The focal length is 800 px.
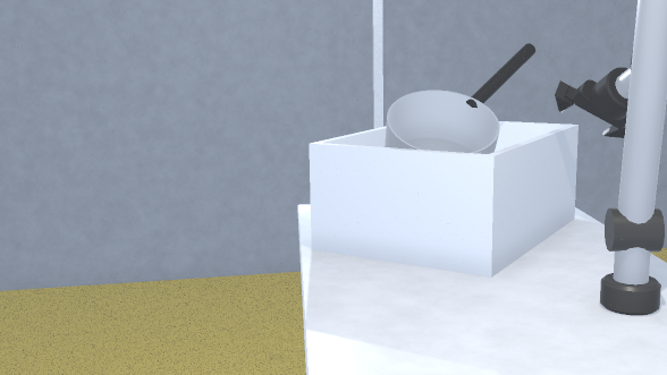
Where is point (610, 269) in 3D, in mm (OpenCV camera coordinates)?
(393, 116, 1139)

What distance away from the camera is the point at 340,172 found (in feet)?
3.983

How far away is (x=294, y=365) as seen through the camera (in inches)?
111.20

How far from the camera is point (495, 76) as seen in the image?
1.289 m

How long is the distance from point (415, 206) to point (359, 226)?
0.339 ft

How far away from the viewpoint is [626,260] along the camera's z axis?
3.139 ft

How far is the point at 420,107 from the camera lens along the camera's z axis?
1.284 meters

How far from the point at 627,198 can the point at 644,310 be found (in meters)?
0.136

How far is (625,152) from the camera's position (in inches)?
36.58

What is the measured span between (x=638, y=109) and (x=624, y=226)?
0.139 metres

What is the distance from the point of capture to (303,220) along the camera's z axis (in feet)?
4.818

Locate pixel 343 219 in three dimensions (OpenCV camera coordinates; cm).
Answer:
(1.5, 4.9, 122.6)

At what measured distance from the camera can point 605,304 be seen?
97.4 centimetres

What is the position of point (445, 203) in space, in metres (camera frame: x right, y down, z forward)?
(0.157, 0.022, 1.129)

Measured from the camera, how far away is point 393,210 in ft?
3.859
